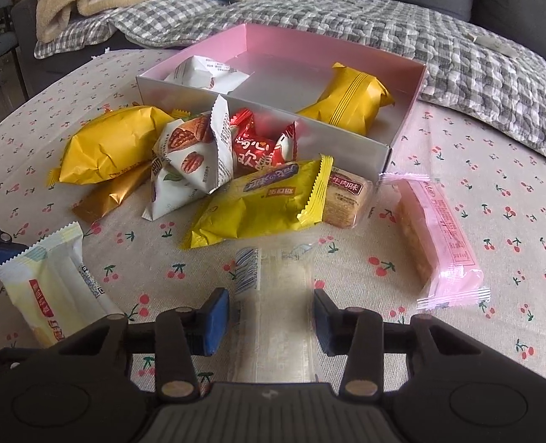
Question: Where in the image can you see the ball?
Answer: This photo doesn't show any ball.

Question: Less than 60 cm from the camera: is that where the surface at (x=448, y=184) is? (yes/no)
Answer: Yes.

